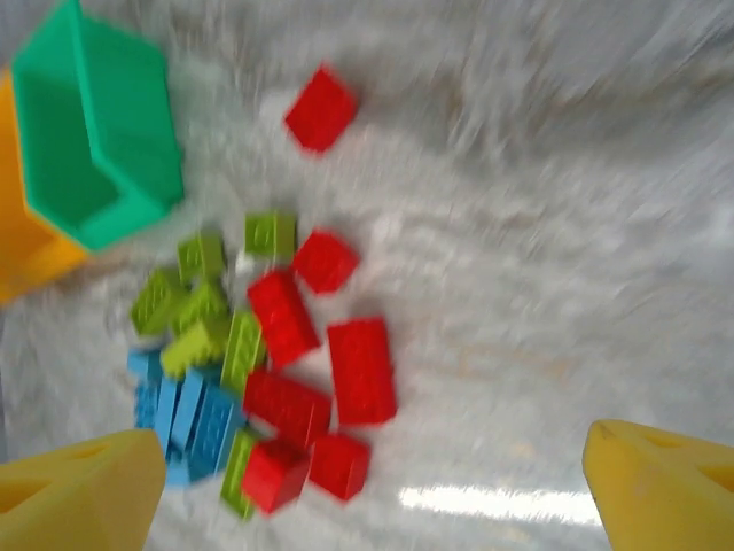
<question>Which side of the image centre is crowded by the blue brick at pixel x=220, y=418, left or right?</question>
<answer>Left.</answer>
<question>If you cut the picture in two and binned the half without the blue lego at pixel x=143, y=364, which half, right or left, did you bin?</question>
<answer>Right.</answer>
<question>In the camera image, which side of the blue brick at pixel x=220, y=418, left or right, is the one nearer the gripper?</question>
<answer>Right.</answer>
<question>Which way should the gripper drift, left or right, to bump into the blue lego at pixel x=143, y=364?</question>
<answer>Left.</answer>
